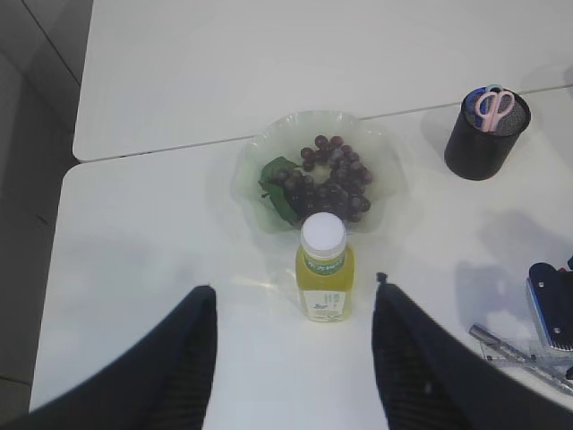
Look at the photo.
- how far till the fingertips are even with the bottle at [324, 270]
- around 264 millimetres
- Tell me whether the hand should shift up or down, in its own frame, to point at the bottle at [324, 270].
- down
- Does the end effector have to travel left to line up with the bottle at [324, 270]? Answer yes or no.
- no
